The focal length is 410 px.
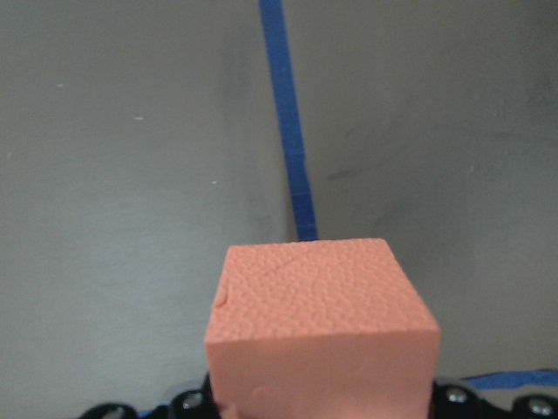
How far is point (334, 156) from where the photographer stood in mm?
189

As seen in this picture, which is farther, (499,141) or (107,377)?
(107,377)

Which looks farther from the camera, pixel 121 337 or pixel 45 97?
pixel 121 337

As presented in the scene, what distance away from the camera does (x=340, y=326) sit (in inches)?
4.03

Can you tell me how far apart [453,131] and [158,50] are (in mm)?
138

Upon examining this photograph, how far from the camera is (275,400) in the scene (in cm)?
10.5

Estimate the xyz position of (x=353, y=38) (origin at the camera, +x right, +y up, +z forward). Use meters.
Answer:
(0.032, 0.075, 0.176)

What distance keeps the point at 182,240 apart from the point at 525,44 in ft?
0.59

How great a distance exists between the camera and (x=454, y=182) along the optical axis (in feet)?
0.62

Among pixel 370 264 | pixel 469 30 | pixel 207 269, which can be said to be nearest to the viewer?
pixel 370 264

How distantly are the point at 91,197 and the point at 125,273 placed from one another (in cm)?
4.2

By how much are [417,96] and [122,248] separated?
0.16 m

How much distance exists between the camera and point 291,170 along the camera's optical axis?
191 mm

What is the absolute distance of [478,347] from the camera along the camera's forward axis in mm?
211

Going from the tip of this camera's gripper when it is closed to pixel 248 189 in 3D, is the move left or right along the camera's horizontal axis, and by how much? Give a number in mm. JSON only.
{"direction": "left", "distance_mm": 28}

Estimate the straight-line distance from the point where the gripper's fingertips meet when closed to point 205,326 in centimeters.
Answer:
7.3

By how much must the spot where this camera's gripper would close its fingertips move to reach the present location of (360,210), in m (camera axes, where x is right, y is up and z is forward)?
(0.026, 0.058, 0.034)

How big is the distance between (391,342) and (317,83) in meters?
0.12

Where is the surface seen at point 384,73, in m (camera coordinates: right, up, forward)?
(0.046, 0.061, 0.179)

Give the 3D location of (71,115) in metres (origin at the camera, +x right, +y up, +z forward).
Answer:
(-0.097, 0.044, 0.188)

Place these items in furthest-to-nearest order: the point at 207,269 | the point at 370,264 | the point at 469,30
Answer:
the point at 207,269 → the point at 469,30 → the point at 370,264

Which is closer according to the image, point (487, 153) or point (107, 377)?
point (487, 153)

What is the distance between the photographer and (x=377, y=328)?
0.10 metres

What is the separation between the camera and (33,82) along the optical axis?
18.5cm

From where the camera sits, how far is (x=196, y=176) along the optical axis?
7.61 inches

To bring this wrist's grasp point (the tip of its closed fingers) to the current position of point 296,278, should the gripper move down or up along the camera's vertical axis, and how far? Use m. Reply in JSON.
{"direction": "up", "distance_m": 0.037}

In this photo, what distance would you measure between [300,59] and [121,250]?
4.98 inches
